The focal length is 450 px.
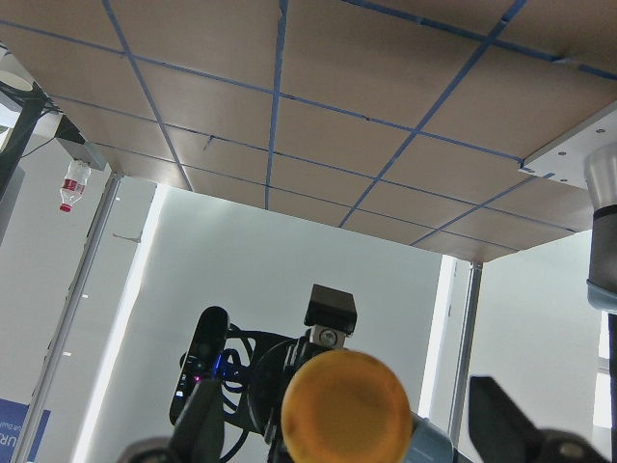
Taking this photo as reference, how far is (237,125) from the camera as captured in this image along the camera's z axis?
87.9cm

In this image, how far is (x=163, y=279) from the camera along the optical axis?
2.27 metres

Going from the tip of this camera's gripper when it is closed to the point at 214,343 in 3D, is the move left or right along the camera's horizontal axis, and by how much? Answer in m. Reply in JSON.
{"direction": "left", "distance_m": 0.081}

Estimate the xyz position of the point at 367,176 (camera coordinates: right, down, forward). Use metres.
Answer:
(0.128, -0.125, 0.986)

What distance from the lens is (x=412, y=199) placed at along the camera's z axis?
3.487ft

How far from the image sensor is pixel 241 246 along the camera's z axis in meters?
2.30

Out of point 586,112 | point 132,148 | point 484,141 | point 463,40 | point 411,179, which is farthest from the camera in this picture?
point 132,148

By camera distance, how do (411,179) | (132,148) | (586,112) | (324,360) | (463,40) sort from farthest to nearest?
(132,148), (411,179), (586,112), (463,40), (324,360)

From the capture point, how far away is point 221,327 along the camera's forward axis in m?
0.33

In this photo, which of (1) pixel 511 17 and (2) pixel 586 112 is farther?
(2) pixel 586 112

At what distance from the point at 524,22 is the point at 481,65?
83mm

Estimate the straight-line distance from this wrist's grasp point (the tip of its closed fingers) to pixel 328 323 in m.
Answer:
0.09

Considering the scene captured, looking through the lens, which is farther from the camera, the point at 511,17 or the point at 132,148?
the point at 132,148

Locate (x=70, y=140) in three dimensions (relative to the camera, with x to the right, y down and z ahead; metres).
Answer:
(-0.639, -0.248, 1.195)

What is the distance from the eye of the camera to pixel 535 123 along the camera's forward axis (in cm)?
65.0

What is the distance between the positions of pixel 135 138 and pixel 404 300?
161.3cm

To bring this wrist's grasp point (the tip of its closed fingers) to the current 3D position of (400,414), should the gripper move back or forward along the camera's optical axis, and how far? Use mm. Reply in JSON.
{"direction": "back", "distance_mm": 28}

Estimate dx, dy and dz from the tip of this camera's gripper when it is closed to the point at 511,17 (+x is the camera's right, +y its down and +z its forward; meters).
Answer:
(0.201, -0.286, 0.312)

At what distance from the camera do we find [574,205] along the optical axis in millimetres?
904

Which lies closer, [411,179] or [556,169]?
[556,169]

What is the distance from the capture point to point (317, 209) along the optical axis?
51.86 inches

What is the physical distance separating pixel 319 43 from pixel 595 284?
514 millimetres

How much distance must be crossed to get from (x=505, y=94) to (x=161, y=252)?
2.00 m

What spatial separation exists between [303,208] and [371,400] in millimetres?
1211

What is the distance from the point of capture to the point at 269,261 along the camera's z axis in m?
2.29

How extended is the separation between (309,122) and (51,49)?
0.45m

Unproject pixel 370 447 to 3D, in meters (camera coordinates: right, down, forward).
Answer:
(0.017, 0.061, 0.128)
